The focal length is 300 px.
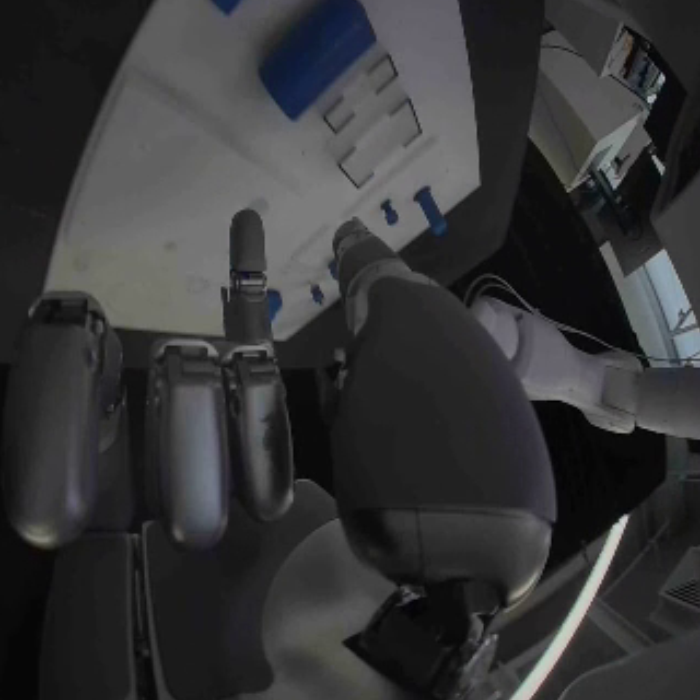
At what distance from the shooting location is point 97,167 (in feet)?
0.349

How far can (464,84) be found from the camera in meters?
0.213

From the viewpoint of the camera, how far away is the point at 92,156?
0.101 m

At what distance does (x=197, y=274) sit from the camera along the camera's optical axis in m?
0.239

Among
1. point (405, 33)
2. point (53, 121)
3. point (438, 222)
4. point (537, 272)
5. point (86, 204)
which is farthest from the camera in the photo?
point (537, 272)

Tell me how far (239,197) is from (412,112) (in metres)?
0.139

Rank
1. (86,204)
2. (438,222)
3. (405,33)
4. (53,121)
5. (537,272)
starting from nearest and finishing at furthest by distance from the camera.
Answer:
(53,121)
(86,204)
(405,33)
(438,222)
(537,272)

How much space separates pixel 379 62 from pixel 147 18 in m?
0.136

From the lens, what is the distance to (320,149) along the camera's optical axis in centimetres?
20.5

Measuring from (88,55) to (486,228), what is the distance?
0.628 meters

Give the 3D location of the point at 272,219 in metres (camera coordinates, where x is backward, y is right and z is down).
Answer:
(-0.233, -0.064, -0.089)

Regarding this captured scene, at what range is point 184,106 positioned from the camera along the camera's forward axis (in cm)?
12.1

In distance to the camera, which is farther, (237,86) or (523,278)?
(523,278)

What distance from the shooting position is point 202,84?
118 millimetres

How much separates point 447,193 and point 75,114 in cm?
38.3

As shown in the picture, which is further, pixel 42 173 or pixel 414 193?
pixel 414 193

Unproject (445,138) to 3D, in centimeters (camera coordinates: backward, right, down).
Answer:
(-26.2, 10.3, -16.6)

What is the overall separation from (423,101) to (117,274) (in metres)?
0.286

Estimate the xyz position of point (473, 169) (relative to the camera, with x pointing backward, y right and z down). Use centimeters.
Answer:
(-33.7, 16.6, -17.9)

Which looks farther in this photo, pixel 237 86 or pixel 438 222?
pixel 438 222

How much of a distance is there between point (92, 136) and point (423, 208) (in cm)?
30.6

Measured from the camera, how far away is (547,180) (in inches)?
50.43

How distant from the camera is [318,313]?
0.471 meters
